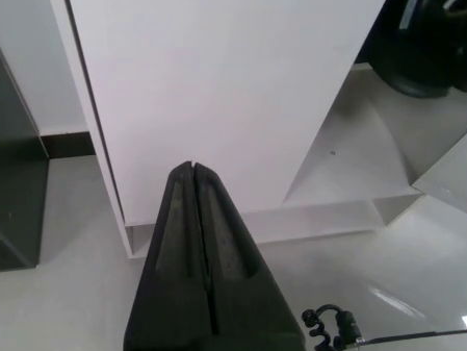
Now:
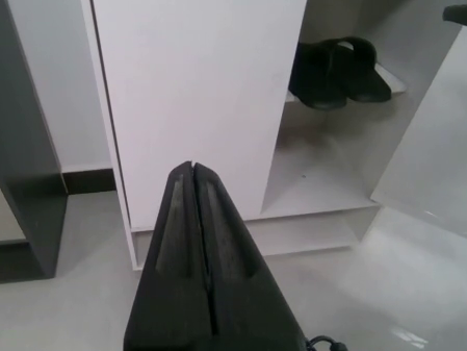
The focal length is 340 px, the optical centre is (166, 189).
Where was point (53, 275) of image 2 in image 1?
[36, 263]
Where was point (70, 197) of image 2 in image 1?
[51, 162]
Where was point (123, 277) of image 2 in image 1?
[117, 265]
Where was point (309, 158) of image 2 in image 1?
[340, 129]
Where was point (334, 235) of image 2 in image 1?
[358, 219]
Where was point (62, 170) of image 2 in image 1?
[40, 133]
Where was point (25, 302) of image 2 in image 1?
[7, 295]
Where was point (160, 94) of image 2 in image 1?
[167, 74]
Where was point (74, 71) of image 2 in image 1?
[44, 10]
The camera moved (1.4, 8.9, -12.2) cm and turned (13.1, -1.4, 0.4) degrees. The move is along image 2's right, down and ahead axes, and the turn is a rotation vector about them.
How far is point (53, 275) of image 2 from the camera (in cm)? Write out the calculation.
Same point in image 1: (36, 263)
Lens distortion: small
Corrected for the turn = (36, 263) rotated by (-13.1, 1.4, -0.4) degrees = (36, 350)
Parallax in y = 350 - 275 = 75 px
Pixels from centre = 350 - 189 = 161 px
Depth = (focal length * move down - pixels from centre * move ahead) / parallax = (340 * 8.9 - 161 * (-12.2)) / 75 = (3026 - (-1964.2)) / 75 = 4990.2 / 75 = 66.5 cm
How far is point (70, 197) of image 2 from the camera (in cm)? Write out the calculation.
Same point in image 1: (51, 162)
Lens distortion: small
Corrected for the turn = (51, 162) rotated by (-13.1, 1.4, -0.4) degrees = (59, 241)
Parallax in y = 241 - 197 = 44 px
Pixels from centre = 241 - 189 = 52 px
Depth = (focal length * move down - pixels from centre * move ahead) / parallax = (340 * 8.9 - 52 * (-12.2)) / 44 = (3026 - (-634.4)) / 44 = 3660.4 / 44 = 83.2 cm
